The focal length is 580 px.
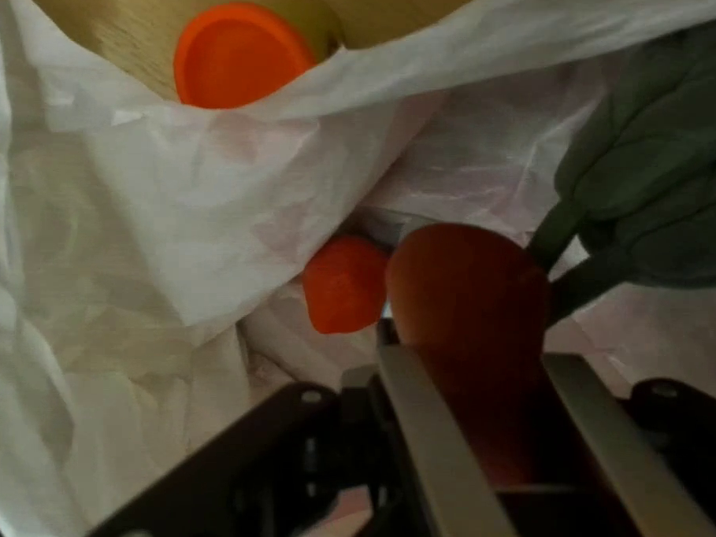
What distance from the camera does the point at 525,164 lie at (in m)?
0.230

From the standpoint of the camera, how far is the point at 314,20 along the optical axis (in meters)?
0.218

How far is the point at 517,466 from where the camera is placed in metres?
0.117

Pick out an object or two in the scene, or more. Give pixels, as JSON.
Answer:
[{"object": "white bag", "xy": [140, 249]}]

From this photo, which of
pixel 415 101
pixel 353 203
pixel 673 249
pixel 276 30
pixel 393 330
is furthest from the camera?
pixel 353 203

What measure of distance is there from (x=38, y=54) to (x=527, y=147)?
0.227 m

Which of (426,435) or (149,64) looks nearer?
(426,435)

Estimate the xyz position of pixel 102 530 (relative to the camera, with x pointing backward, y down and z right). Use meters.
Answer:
(-0.076, 0.036, -0.035)

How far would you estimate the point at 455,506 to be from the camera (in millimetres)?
78

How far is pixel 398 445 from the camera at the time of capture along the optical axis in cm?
9.9

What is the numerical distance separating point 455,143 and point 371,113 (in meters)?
0.046

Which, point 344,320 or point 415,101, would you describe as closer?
point 415,101

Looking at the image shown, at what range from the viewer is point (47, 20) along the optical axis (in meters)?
0.262

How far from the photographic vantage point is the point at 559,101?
0.214 m

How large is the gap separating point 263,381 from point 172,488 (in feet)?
0.924

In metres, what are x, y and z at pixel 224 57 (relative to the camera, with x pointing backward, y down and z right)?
(-0.196, -0.072, -0.046)

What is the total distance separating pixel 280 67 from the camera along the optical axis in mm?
191
